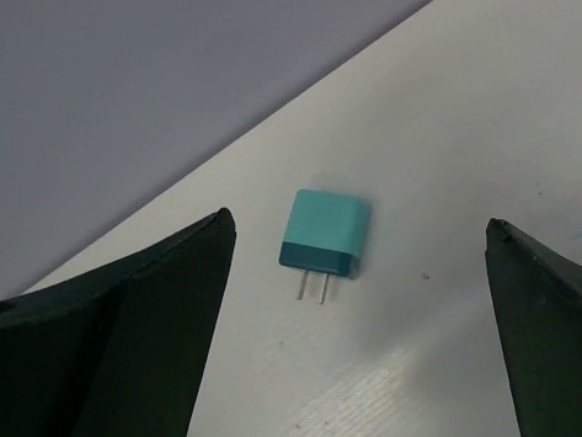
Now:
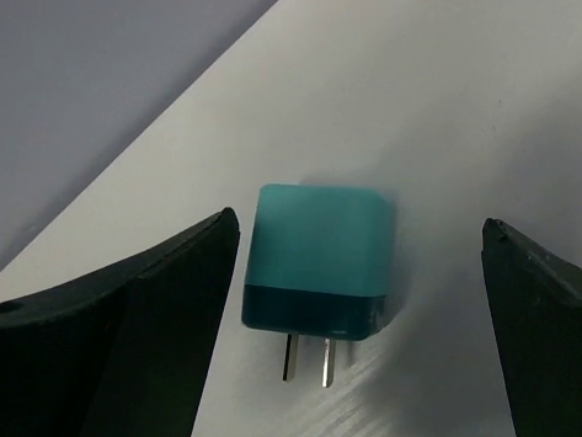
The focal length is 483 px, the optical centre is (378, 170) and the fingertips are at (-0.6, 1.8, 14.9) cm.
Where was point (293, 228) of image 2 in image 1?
[313, 213]
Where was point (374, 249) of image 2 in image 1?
[357, 229]
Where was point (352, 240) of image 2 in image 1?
[346, 222]
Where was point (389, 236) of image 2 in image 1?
[366, 225]
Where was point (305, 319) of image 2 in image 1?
[314, 262]
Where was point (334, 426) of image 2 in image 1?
[325, 333]
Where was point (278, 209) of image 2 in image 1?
[306, 202]
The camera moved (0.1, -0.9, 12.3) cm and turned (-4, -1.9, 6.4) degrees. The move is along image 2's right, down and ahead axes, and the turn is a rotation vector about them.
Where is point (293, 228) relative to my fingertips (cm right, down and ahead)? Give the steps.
Match in image 1: (313, 213)
Lens distortion: small
Corrected for the turn = (313, 213) rotated by (4, 1.9, -6.4) degrees = (333, 185)
Shift in y = 185 - 228 = -43 px
Pixels from centre = 185 - 170 = 15 px
Depth = (focal length * move down - pixels from centre * move ahead) / shift = (483 * (-0.9) - 15 * 12.3) / (-43) = (-434.7 - 184.5) / (-43) = -619.2 / (-43) = 14.4 cm
Right of the camera = (x - centre x) * depth / focal length = (293 - 378) * 14.4 / 483 = -2.5 cm
Down from the camera = (y - centre y) * depth / focal length = (228 - 170) * 14.4 / 483 = 1.7 cm
Offset = (right, down, depth) - fingertips = (-2.5, 1.7, 14.4) - (-0.6, 1.8, 14.9) = (-1.9, -0.1, -0.5) cm
Between the fingers? yes
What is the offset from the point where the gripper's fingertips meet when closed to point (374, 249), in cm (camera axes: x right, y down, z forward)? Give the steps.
Match in image 1: (357, 229)
Lens distortion: small
Corrected for the turn = (357, 229) rotated by (4, 1.9, -6.4) degrees = (378, 196)
Shift in y = 196 - 249 = -53 px
Pixels from centre = 196 - 170 = 26 px
Depth = (focal length * move down - pixels from centre * move ahead) / shift = (483 * (-0.9) - 26 * 12.3) / (-53) = (-434.7 - 319.8) / (-53) = -754.5 / (-53) = 14.2 cm
Right of the camera = (x - centre x) * depth / focal length = (374 - 378) * 14.2 / 483 = -0.1 cm
Down from the camera = (y - centre y) * depth / focal length = (249 - 170) * 14.2 / 483 = 2.3 cm
Offset = (right, down, depth) - fingertips = (-0.1, 2.3, 14.2) - (-0.6, 1.8, 14.9) = (0.5, 0.5, -0.7) cm
Between the fingers? yes
